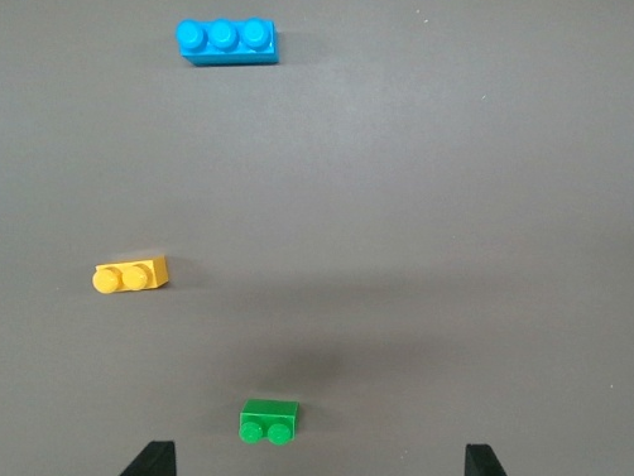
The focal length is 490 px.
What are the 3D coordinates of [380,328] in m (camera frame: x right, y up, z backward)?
(0.077, -0.109, -0.577)

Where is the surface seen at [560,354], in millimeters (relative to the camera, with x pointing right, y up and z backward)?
(298, -142, -569)

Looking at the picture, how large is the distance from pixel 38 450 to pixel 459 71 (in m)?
0.679

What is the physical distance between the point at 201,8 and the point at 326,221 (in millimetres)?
263

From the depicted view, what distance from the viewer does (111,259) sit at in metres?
0.584

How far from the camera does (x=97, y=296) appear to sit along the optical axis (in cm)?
59.0

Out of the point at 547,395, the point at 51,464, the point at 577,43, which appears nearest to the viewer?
the point at 577,43

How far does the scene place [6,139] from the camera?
1.879 ft

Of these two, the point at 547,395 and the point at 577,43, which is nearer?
the point at 577,43

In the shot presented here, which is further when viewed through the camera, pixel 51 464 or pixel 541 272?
pixel 51 464

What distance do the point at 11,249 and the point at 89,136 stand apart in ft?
0.527

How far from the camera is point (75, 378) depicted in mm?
604

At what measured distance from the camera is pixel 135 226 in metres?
0.577

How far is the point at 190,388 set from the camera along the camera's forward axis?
1.962 ft

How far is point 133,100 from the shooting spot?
0.561 m

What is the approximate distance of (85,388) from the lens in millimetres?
605

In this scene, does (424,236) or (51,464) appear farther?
(51,464)

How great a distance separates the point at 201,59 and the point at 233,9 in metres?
0.067

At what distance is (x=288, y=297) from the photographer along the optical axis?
578 mm

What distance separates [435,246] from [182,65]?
344 millimetres

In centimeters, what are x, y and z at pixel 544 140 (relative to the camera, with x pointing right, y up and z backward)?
(25.8, 11.0, -54.1)

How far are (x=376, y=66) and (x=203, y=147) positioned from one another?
0.691 feet

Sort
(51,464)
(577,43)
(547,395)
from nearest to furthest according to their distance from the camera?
1. (577,43)
2. (547,395)
3. (51,464)
